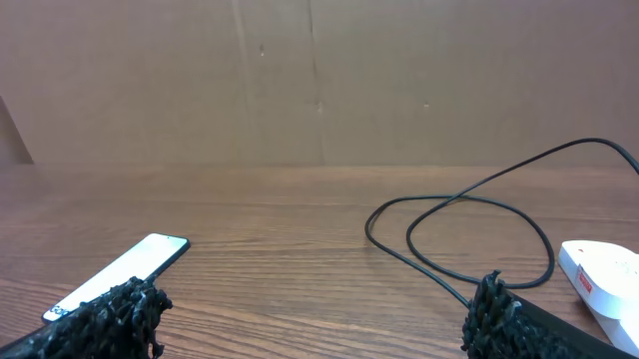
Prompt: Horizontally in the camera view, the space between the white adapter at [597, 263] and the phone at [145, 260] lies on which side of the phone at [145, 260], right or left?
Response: right

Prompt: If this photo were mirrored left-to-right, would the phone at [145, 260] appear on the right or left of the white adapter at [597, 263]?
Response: right

